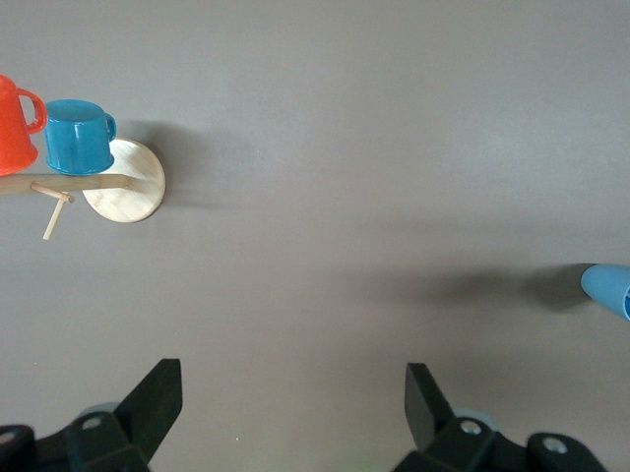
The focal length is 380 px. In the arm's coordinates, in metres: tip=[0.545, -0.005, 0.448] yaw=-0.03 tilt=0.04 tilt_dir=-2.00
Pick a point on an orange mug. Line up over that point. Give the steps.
Orange mug: at (18, 152)
Where the gripper would land: (316, 244)
Gap right in the picture ≈ -0.258 m
Gap up in the picture ≈ 0.124 m
Picture right, in the arm's axes = (cos(yaw), sin(yaw)) = (cos(-0.03), sin(-0.03)) = (1.000, -0.030)
Picture up, in the arm's axes = (-sin(yaw), cos(yaw)) = (0.030, 1.000)
Move = gap right × picture right + gap up × picture up = -0.258 × (1.000, -0.030) + 0.124 × (0.030, 1.000) = (-0.254, 0.132) m
New position = tip + move = (0.545, -0.005) + (-0.254, 0.132) = (0.291, 0.127) m
Length of the move = √((-0.254)² + 0.132²) = 0.286 m
Lined up before the move (within 0.02 m)? 0.286 ≥ 0.02, so no
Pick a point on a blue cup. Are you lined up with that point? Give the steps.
Blue cup: at (80, 132)
Where the gripper would land: (316, 244)
Gap right in the picture ≈ -0.267 m
Gap up in the picture ≈ 0.158 m
Picture right, in the arm's axes = (cos(yaw), sin(yaw)) = (cos(-0.03), sin(-0.03)) = (1.000, -0.030)
Picture up, in the arm's axes = (-sin(yaw), cos(yaw)) = (0.030, 1.000)
Move = gap right × picture right + gap up × picture up = -0.267 × (1.000, -0.030) + 0.158 × (0.030, 1.000) = (-0.262, 0.166) m
New position = tip + move = (0.545, -0.005) + (-0.262, 0.166) = (0.283, 0.161) m
Length of the move = √((-0.262)² + 0.166²) = 0.310 m
Lined up (within 0.02 m)? 0.310 ≥ 0.02, so no
